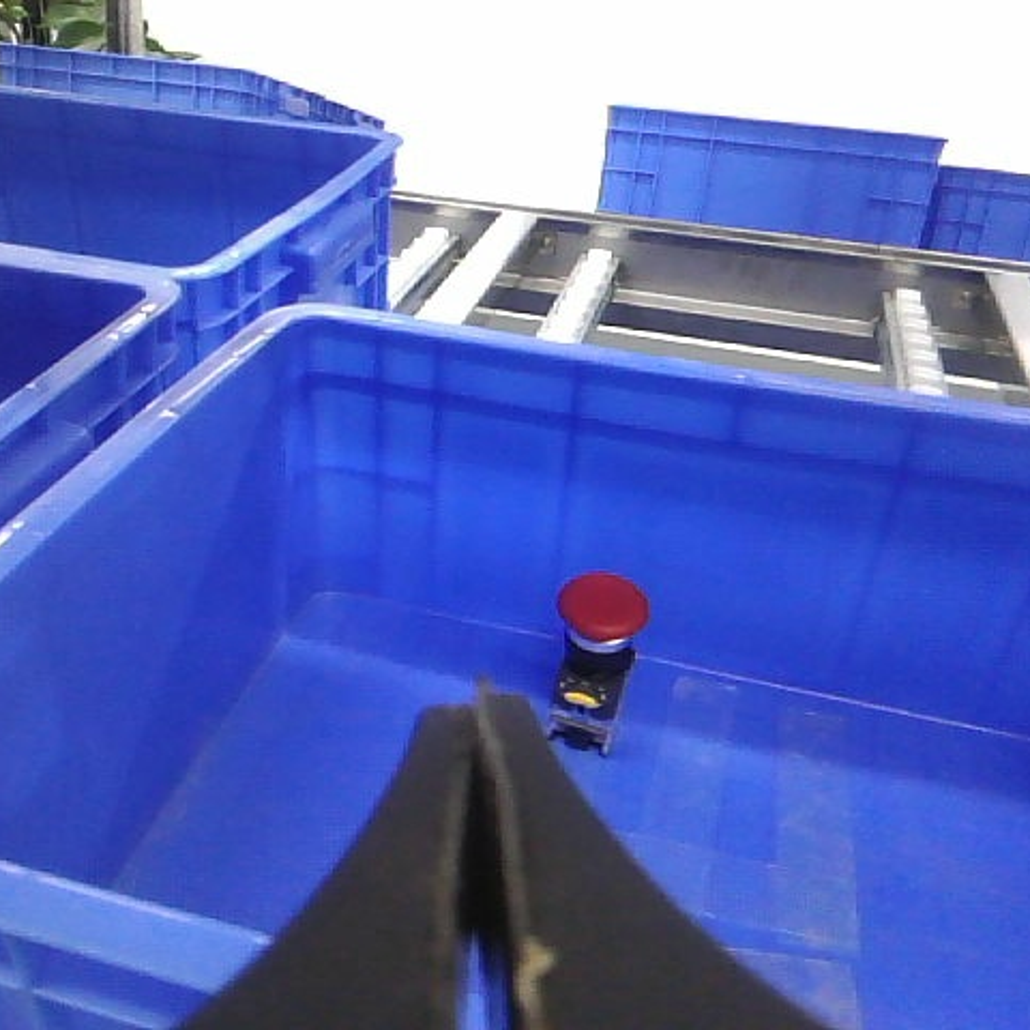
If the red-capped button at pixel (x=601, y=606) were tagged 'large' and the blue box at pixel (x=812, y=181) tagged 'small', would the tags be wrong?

yes

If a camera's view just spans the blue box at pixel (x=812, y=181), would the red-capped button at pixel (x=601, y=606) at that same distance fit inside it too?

yes

